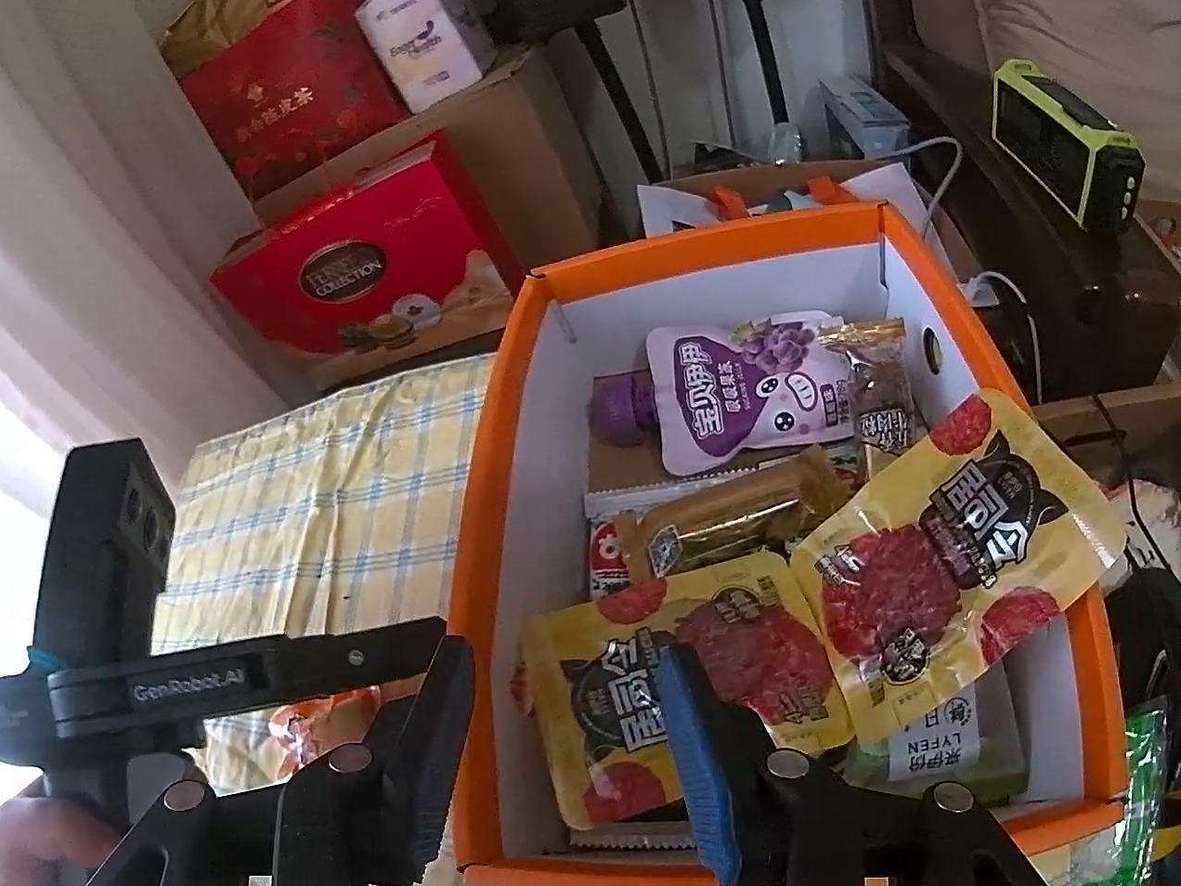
Q: If the yellow-and-blue checked cloth at (317, 518) were pushed a little toward the right edge of the frame, would it get farther from the centre?
A: no
Q: If the camera had to dodge the yellow-and-blue checked cloth at (317, 518), which way should it dodge, left or right?
A: right
